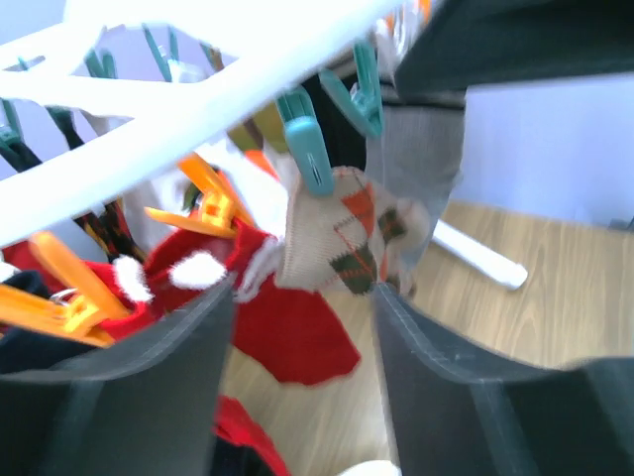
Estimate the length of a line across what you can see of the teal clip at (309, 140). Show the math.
Physical span ≈ 1.6 cm
Opposite edges: (289, 148), (322, 136)
Apparent span = √((322 - 289)² + (148 - 136)²) = 35 px
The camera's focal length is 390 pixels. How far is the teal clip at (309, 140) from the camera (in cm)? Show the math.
Depth = focal length · physical span / apparent span = 390 · 1.6 / 35 = 17.8 cm
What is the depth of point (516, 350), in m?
0.493
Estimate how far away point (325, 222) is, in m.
0.204
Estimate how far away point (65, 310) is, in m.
0.164
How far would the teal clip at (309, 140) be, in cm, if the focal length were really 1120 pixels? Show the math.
Depth = focal length · physical span / apparent span = 1120 · 1.6 / 35 = 51.2 cm
